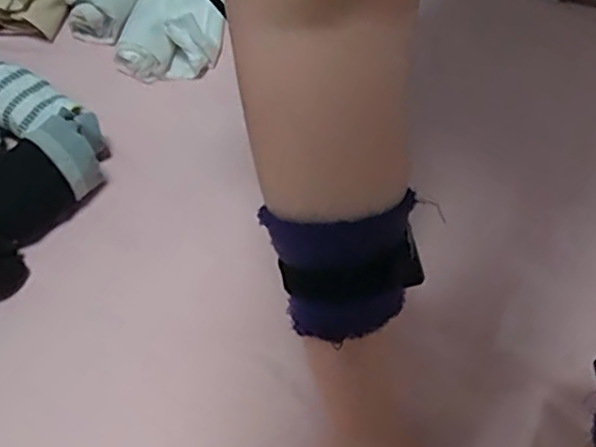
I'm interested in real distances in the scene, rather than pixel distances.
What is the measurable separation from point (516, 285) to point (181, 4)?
15.39 inches

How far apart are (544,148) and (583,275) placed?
11.9 centimetres

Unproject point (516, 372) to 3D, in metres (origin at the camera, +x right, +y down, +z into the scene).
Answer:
(0.164, 0.113, 0.474)

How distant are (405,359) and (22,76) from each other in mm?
399

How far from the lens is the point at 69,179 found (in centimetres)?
52.1

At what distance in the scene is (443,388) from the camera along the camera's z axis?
1.516ft

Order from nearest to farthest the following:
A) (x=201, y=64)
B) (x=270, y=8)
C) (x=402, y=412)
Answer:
(x=270, y=8)
(x=402, y=412)
(x=201, y=64)

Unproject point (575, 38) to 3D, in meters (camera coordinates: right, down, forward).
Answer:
(0.262, -0.173, 0.632)

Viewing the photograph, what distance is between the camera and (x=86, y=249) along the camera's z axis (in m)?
0.549

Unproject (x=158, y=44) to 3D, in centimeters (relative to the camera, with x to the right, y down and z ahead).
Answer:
(-12.7, -16.1, 60.6)

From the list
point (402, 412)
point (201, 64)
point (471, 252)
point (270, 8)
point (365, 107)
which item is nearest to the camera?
point (270, 8)

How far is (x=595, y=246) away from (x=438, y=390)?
7.37 inches

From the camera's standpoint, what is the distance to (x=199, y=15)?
24.14 inches

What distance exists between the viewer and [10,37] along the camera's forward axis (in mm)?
656

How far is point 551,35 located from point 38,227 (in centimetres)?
49.6

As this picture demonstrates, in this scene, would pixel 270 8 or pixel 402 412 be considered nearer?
pixel 270 8

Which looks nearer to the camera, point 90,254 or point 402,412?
point 402,412

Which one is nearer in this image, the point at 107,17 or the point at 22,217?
the point at 22,217

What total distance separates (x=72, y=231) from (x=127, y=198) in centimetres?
5.5

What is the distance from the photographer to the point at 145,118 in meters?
0.597

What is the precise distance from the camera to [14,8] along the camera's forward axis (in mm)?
620

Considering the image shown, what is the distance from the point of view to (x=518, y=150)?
564mm

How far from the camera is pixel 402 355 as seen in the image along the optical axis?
46.8 centimetres
